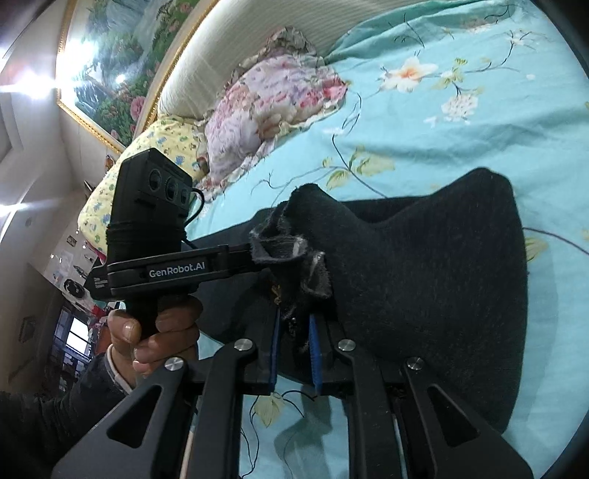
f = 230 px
pixel (x=179, y=102) camera range ... 57.5 cm
camera-to-pixel (x=347, y=368) distance ... 6.5 cm
depth order pixel (x=113, y=210) vs pixel (x=369, y=66) - farther ... pixel (x=369, y=66)
